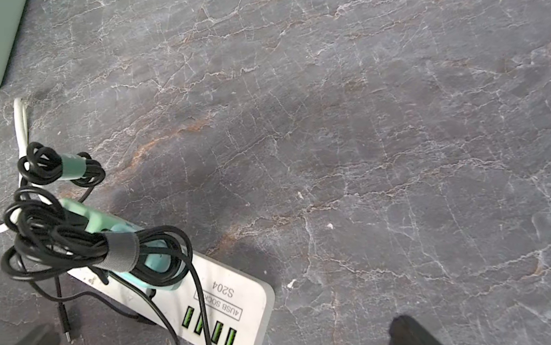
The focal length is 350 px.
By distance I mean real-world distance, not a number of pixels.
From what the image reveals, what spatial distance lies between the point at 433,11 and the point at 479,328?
219 mm

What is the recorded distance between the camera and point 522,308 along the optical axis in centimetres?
23.9

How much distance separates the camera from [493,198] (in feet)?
0.84

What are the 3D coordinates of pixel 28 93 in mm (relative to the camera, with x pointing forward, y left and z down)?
(350, 278, -83)

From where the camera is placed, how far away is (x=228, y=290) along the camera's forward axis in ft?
0.77

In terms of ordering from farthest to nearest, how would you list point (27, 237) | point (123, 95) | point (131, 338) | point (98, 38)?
point (98, 38) > point (123, 95) > point (131, 338) > point (27, 237)

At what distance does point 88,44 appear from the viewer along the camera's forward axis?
35.5 cm

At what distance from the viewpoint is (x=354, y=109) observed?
28.9 cm

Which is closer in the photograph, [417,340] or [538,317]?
[417,340]

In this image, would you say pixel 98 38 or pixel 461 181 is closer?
pixel 461 181

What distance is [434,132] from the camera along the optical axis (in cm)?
27.5

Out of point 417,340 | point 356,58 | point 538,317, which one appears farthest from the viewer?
point 356,58

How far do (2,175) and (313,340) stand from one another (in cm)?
33.4

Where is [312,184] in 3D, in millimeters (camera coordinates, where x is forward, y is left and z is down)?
(277, -26, 8)

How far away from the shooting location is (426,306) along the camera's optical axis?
246mm

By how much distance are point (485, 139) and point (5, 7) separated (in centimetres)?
48.9

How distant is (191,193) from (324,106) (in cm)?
12.9

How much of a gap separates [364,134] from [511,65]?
111 mm

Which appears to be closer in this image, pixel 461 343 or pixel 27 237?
pixel 27 237

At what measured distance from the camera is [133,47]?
34.4cm

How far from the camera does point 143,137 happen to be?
0.31 metres

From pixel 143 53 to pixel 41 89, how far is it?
0.13 m

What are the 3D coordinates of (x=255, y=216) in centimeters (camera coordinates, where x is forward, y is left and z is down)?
(27.6, 1.8, 3.2)
